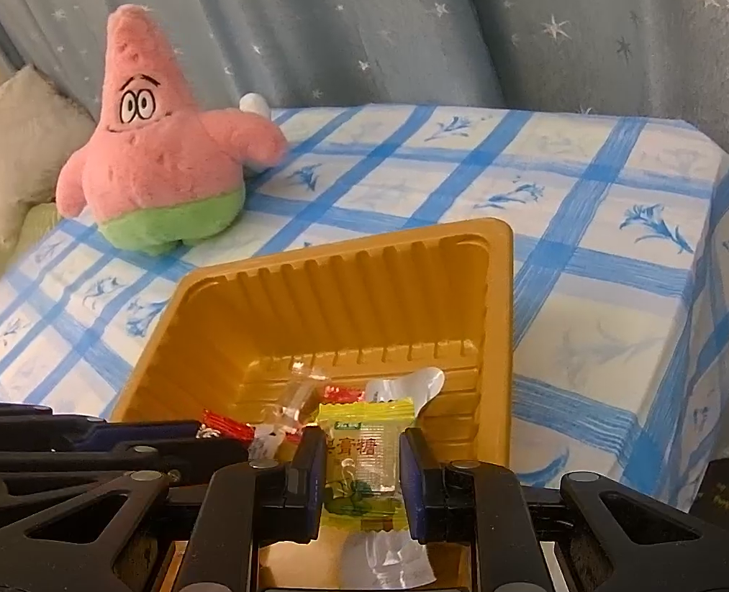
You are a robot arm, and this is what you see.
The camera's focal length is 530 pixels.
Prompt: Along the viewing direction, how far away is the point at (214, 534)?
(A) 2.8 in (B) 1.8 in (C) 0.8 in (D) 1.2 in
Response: A

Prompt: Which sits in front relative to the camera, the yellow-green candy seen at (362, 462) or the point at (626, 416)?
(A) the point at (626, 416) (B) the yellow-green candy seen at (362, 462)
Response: B

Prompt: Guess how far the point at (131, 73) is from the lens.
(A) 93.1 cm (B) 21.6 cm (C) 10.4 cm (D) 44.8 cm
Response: D

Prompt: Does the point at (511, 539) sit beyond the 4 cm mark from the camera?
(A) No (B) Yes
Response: B

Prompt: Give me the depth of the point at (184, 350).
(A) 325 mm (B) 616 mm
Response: A

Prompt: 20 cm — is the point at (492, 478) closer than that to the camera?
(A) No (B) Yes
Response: B

